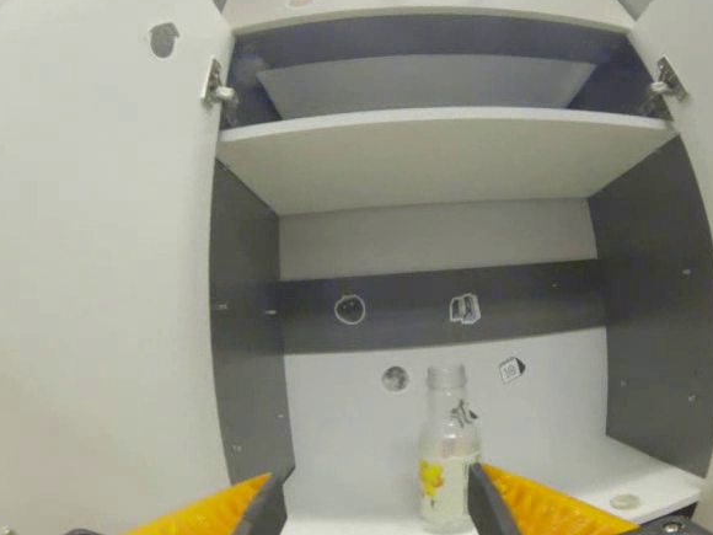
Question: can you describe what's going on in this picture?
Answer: a gripper with orange fingers is in front of an open cabinet with white doors and dark grey sides. a clear glass bottle stands near the bottom, close to the gripper, and a few small stickers are on the back of the cabinet. the upper shelf looks mostly empty.

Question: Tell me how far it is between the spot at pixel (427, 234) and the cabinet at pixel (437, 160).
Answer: roughly 15.4 cm

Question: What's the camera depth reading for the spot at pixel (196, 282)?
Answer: Roughly 30.7 cm from the viewpoint.

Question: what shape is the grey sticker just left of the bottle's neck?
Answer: it's round.

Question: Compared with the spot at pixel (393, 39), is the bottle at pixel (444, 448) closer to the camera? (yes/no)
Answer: Yes

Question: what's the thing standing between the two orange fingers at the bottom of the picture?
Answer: it's a clear glass bottle with a yellow design on it.

